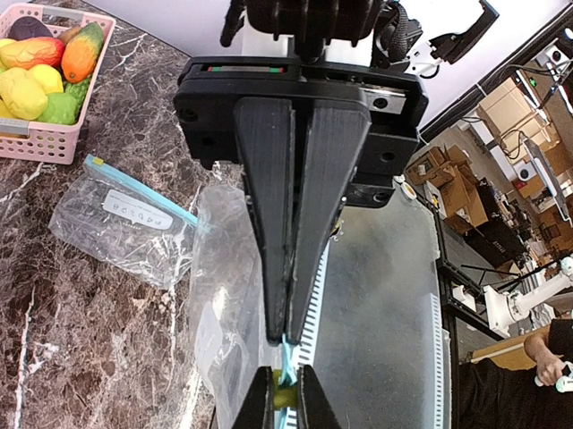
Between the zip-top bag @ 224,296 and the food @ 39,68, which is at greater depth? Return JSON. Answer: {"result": "food"}
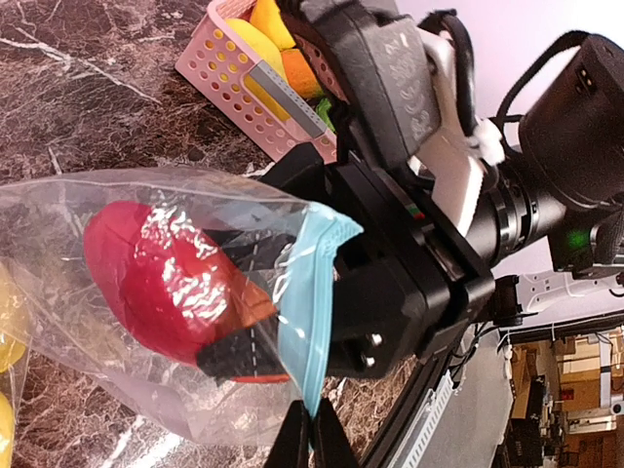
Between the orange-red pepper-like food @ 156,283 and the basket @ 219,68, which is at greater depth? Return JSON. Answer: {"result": "basket"}
